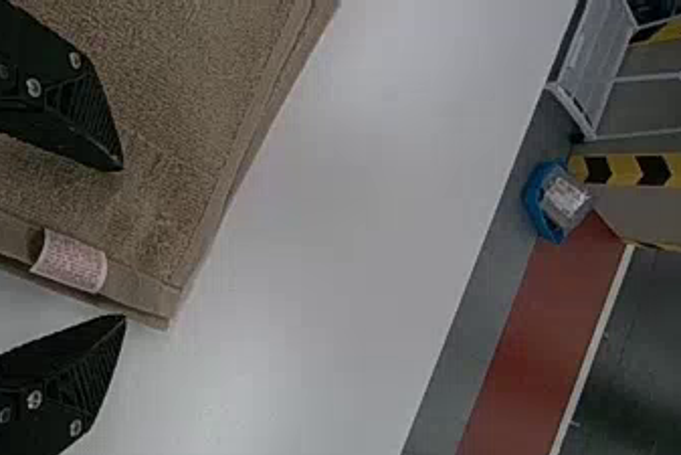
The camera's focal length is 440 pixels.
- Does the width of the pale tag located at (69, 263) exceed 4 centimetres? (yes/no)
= No.
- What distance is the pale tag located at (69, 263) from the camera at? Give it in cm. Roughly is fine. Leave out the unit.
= 17
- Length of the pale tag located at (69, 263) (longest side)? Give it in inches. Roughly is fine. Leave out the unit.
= 1
